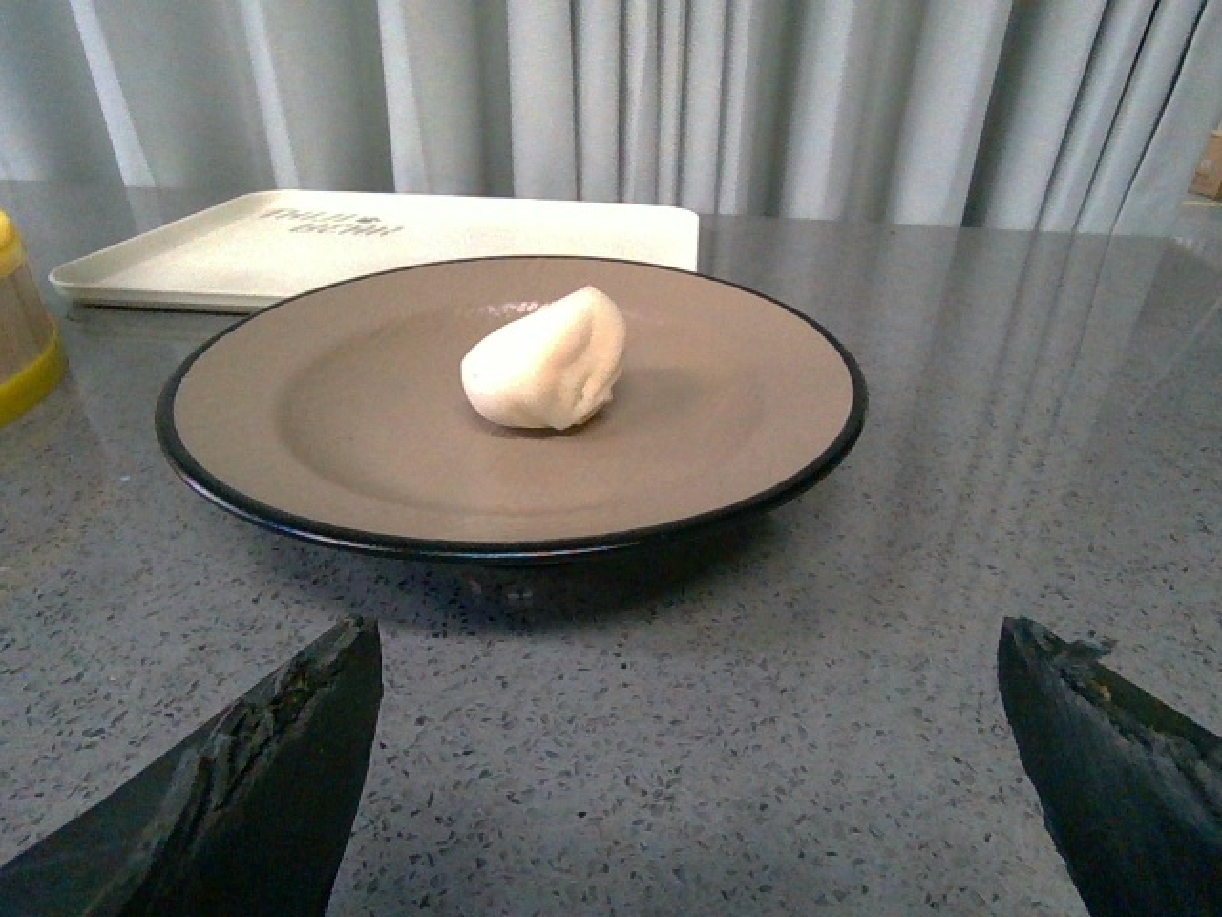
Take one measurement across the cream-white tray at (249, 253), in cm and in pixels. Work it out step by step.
True span ~ 44.2 cm
Edges: (53, 270), (686, 210)
Span in the image = sqrt((686 - 53)**2 + (270 - 210)**2) = 636 px
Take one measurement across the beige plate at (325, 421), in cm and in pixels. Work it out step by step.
True span ~ 20.5 cm
Edges: (159, 408), (863, 408)
Span in the image = 863 - 159 = 704 px
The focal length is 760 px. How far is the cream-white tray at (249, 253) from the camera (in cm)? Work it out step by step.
Distance = focal length * true span / span in the image = 760 * 44.2 / 636 = 52.8 cm
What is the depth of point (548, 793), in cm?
16.6
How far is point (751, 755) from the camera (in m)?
0.18
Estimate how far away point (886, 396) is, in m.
0.35
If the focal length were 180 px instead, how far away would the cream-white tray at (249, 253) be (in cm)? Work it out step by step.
Distance = focal length * true span / span in the image = 180 * 44.2 / 636 = 12.5 cm
